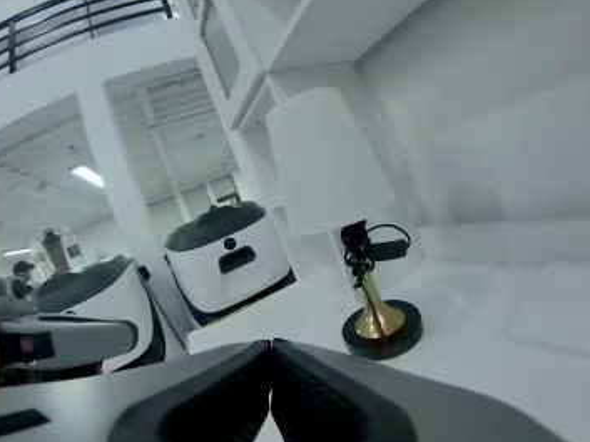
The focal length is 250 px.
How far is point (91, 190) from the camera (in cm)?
310.7
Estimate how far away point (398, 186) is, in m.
0.554
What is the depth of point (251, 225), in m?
1.150
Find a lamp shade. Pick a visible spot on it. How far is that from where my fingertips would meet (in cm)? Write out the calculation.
Where the fingertips would meet: at (258, 330), depth: about 10.7 cm
Lamp shade: at (331, 179), depth: about 29.6 cm
Ahead = object depth - fingertip depth = 29.6 - 10.7 = 18.9 cm
Right of the fingertips: about 7.6 cm
Down from the fingertips: about -9.1 cm
Total distance = sqrt(ahead^2 + right^2 + down^2) = sqrt(18.9^2 + 7.6^2 + (-9.1)^2) = 22.3 cm
